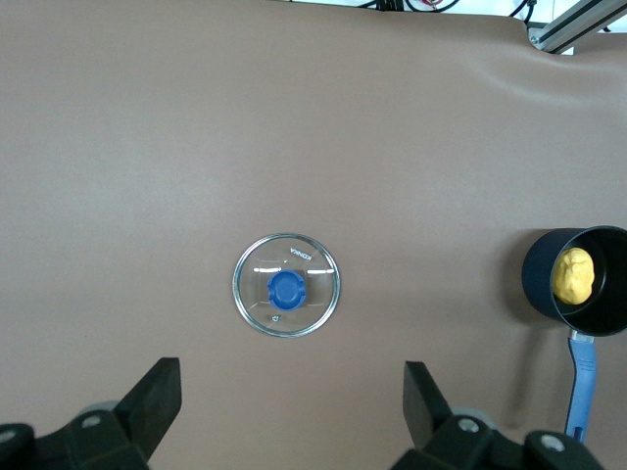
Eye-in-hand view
Query: How far forward until the jaws are level with the lid near (286,279)?
1. 28.8 inches 2. 8.8 inches 3. 52.2 inches 4. 15.9 inches
Result: 4.
Query: Camera view: the lid near (286,279) left or right of the gripper?
1. right 2. left
Result: 2.
